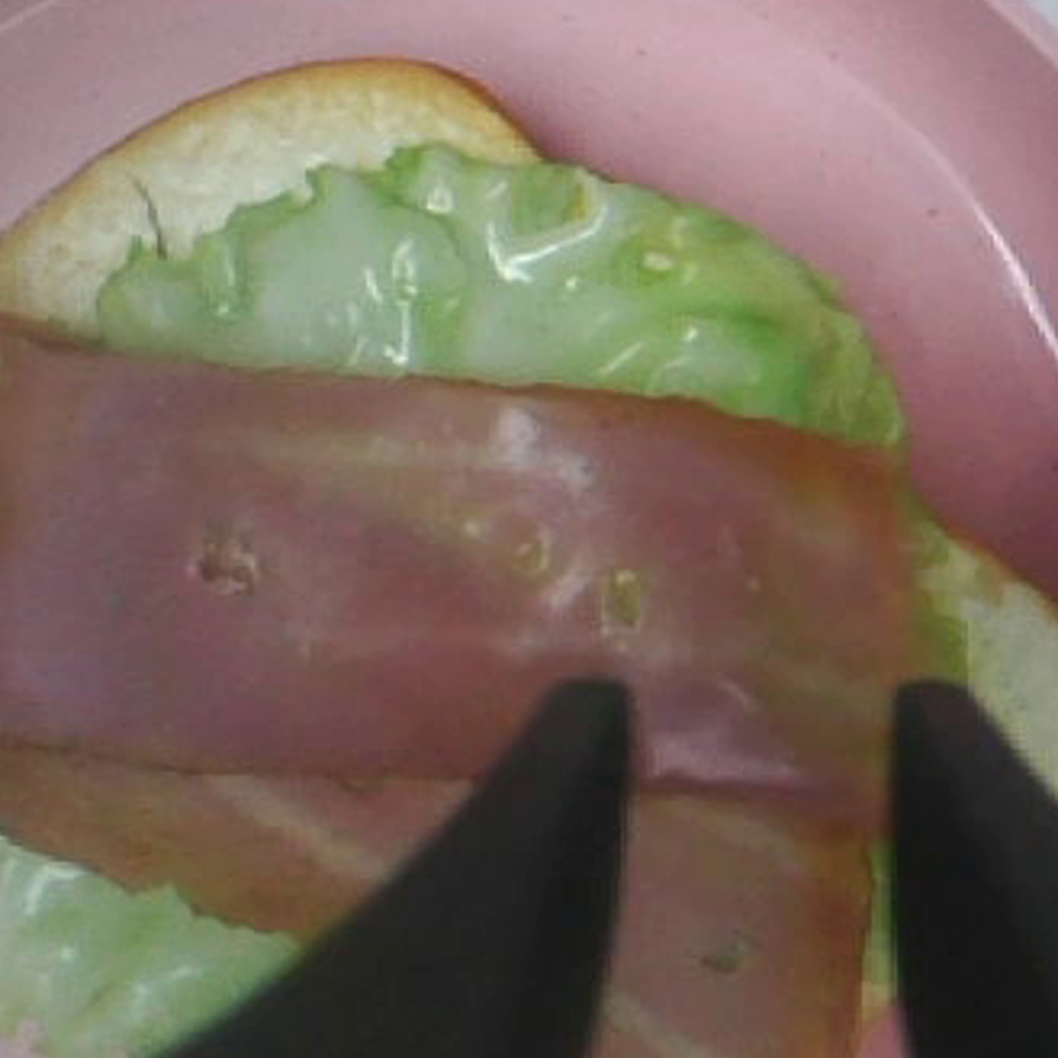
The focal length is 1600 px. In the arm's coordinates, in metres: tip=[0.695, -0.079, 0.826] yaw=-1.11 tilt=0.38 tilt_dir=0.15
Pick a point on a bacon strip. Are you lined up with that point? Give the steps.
Bacon strip: at (721, 1053)
Where the gripper would land: (704, 681)
Error right in the picture: about 0.002 m
Error up in the picture: about -0.040 m
Picture right, in the arm's axes = (cos(yaw), sin(yaw)) = (cos(-1.11), sin(-1.11)) = (0.445, -0.896)
Picture up, in the arm's axes = (-sin(yaw), cos(yaw)) = (0.896, 0.445)
Move = error right * picture right + error up * picture up = 0.002 * (0.445, -0.896) + (-0.040) * (0.896, 0.445) = (-0.035, -0.020) m
Goal = tip + move = (0.695, -0.079) + (-0.035, -0.020) = (0.660, -0.099) m
Length of the move = sqrt((-0.035)^2 + (-0.020)^2) = 0.040 m
Lined up (within 0.02 m)? 0.040 >= 0.02, so no
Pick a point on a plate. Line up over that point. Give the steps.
Plate: at (715, 20)
Where the gripper would land: (704, 681)
Error right in the picture: about 0.005 m
Error up in the picture: about 0.078 m
Picture right, in the arm's axes = (cos(yaw), sin(yaw)) = (cos(-1.11), sin(-1.11)) = (0.445, -0.896)
Picture up, in the arm's axes = (-sin(yaw), cos(yaw)) = (0.896, 0.445)
Move = error right * picture right + error up * picture up = 0.005 * (0.445, -0.896) + 0.078 * (0.896, 0.445) = (0.072, 0.030) m
Goal = tip + move = (0.695, -0.079) + (0.072, 0.030) = (0.767, -0.049) m
Length of the move = sqrt(0.072^2 + 0.030^2) = 0.078 m
Already lined up (within 0.02 m)? 0.078 >= 0.02, so no
